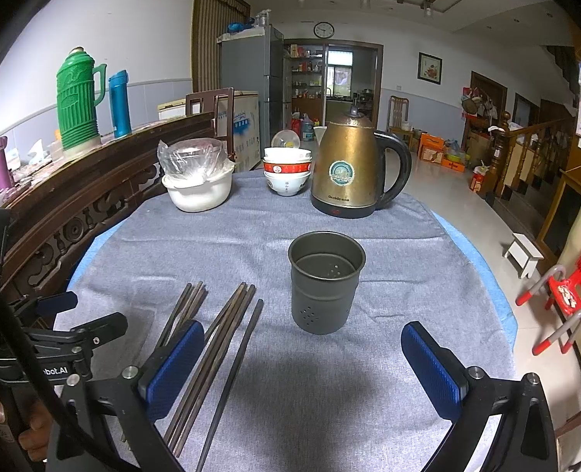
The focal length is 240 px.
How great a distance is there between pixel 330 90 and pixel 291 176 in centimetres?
455.1

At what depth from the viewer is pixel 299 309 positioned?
0.26m

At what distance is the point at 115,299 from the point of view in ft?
0.98

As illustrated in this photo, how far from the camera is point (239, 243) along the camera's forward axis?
16.70 inches

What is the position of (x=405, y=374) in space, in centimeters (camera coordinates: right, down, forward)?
(13.0, 15.6, 21.4)

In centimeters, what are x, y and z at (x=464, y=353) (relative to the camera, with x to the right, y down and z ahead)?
(22.9, 15.1, 22.3)

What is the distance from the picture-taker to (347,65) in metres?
3.62

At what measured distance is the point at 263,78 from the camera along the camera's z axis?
232.3 cm

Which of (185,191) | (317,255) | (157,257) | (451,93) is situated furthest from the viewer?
(451,93)

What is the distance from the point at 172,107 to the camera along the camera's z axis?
1.46 metres

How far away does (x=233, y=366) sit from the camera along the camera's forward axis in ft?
0.76

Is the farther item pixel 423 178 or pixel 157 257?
pixel 423 178

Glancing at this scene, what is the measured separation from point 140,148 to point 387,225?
2.227 feet

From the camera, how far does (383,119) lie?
3838 millimetres

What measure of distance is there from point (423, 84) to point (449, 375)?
4.89 m

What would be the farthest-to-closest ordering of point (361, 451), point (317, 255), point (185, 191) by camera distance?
point (185, 191)
point (317, 255)
point (361, 451)

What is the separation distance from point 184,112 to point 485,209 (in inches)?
120.72

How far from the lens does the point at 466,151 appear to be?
3.54 metres

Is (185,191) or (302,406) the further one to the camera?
(185,191)

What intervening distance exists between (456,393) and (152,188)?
793 millimetres

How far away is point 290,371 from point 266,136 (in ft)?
9.26

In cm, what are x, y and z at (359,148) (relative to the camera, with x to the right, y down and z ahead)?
(13.4, -17.4, 43.1)

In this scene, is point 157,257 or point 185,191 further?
point 185,191
